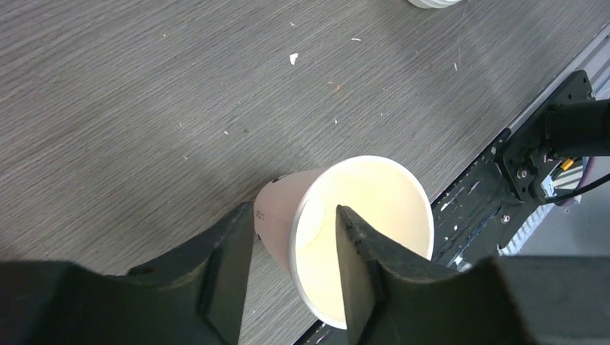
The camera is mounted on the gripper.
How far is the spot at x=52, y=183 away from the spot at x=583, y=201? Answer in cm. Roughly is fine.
Around 60 cm, point to point.

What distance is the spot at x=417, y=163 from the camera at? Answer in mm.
I'd say 323 mm.

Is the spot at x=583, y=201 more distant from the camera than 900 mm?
no

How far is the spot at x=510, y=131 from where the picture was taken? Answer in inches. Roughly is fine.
It's roughly 15 in from the lens.

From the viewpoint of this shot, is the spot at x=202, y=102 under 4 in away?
no

